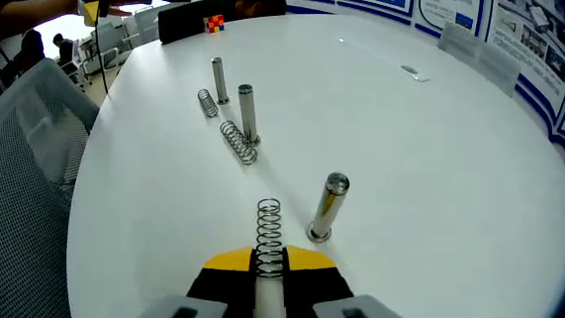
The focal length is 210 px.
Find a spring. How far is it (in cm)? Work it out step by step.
Pixel: (268, 237)
Edges: (256, 238), (281, 238)
Size in the image = 281 - 256 = 25 px
True size ≈ 1.6 cm
Depth = focal length × true size / size in the image = 210 × 1.6 / 25 = 13.4 cm
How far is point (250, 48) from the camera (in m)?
0.420
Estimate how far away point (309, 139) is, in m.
0.198
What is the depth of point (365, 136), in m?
0.200
